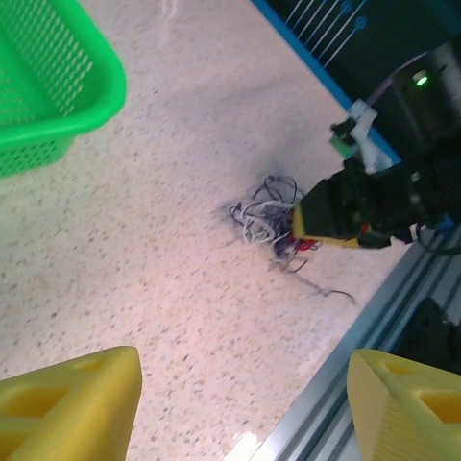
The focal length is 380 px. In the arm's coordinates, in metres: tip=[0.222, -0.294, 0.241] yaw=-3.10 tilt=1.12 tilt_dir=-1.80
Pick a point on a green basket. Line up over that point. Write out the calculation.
Green basket: at (29, 77)
Where the gripper would land: (92, 430)
Offset right in the image: about -0.127 m
Offset up in the image: about 0.294 m
Image right, in the arm's axes = (cos(yaw), sin(yaw)) = (cos(-3.10), sin(-3.10)) = (-0.999, -0.042)
Image up, in the arm's axes = (-sin(yaw), cos(yaw)) = (0.042, -0.999)
Move = offset right * image right + offset up * image up = -0.127 * (-0.999, -0.042) + 0.294 * (0.042, -0.999) = (0.139, -0.288) m
Target = tip + move = (0.222, -0.294) + (0.139, -0.288) = (0.361, -0.582) m
Distance to move = sqrt(0.139^2 + (-0.288)^2) = 0.320 m
Lined up to begin with (within 0.02 m)? 0.320 >= 0.02, so no
